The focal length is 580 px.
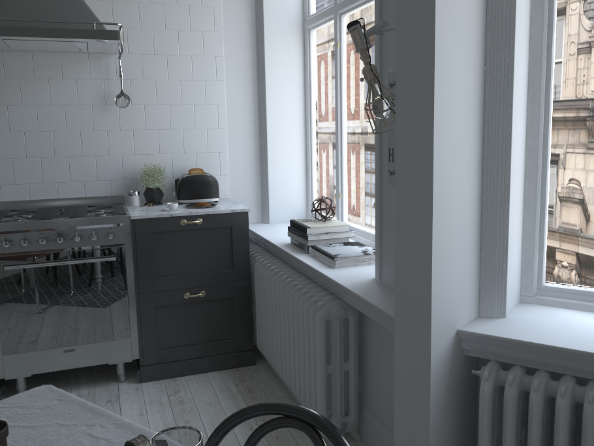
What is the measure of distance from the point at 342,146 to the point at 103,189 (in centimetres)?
163

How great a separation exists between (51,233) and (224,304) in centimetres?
110

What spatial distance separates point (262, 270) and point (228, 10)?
186cm

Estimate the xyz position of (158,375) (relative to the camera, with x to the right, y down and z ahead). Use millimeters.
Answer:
(-850, 937, 3595)

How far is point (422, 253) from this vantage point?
5.86 feet

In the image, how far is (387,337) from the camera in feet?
8.36

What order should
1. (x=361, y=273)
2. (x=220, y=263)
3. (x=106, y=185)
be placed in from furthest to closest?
(x=106, y=185)
(x=220, y=263)
(x=361, y=273)

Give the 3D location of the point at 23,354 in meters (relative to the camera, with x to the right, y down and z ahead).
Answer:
(-1.55, 0.75, 3.34)

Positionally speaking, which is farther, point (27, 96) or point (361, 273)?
point (27, 96)

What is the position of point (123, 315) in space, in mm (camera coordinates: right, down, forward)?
(-1039, 550, 3487)

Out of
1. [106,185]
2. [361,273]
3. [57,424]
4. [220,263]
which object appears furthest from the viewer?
[106,185]

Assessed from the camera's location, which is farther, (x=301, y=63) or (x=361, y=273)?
(x=301, y=63)

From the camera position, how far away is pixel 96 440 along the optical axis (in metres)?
1.29

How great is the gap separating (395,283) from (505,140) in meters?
0.63

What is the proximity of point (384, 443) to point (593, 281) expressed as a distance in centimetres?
116

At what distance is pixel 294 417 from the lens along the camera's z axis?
4.20ft

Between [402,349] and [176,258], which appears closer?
[402,349]

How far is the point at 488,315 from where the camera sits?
2067 millimetres

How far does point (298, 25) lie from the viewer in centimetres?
412

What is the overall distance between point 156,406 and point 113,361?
0.45 m

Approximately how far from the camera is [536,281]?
2201 millimetres

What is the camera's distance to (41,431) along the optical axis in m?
1.33

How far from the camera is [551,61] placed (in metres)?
2.07
